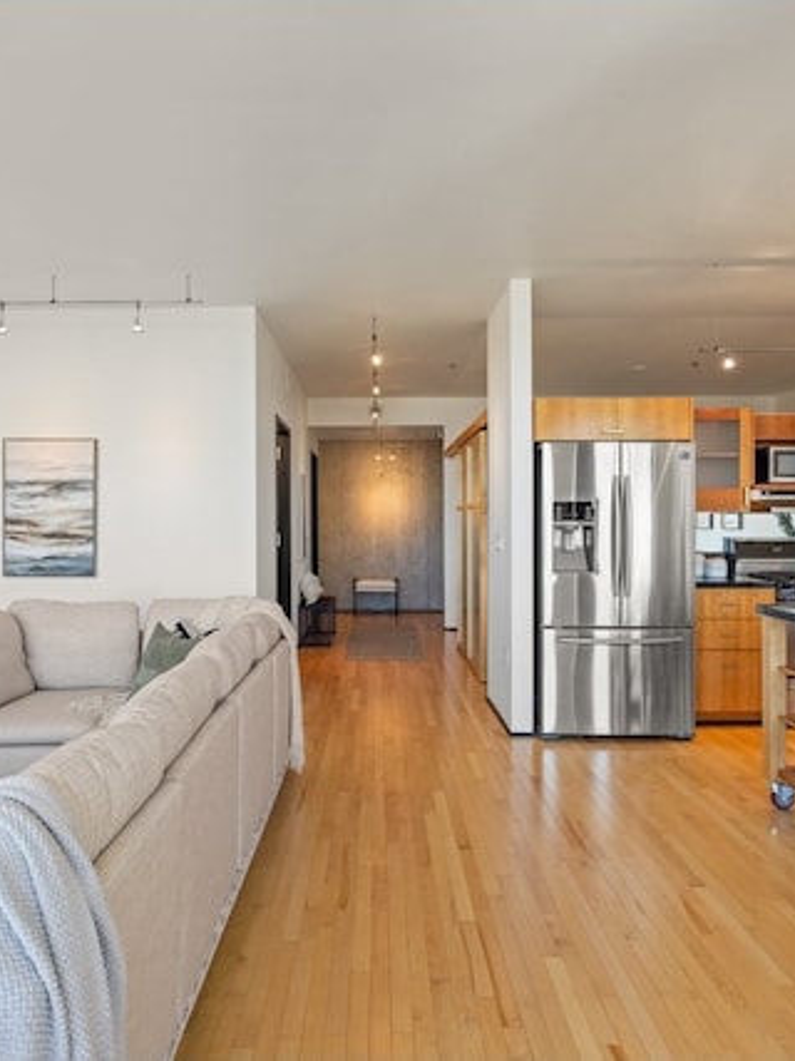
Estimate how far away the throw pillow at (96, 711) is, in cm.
356.2
